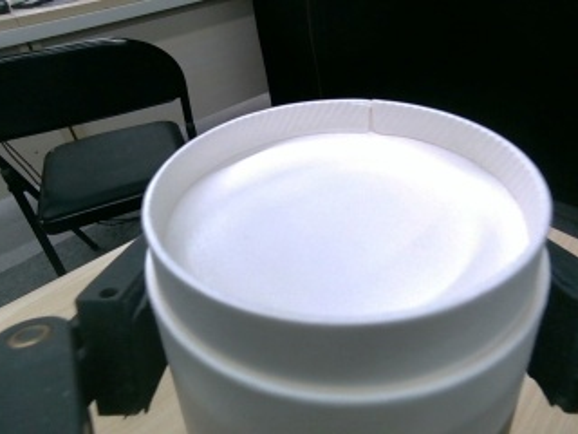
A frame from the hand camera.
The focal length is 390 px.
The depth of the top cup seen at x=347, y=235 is 8 cm.
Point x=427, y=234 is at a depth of 7 cm.
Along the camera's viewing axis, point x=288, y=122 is 10 cm out.
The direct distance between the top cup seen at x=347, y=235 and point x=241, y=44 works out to 168 cm.
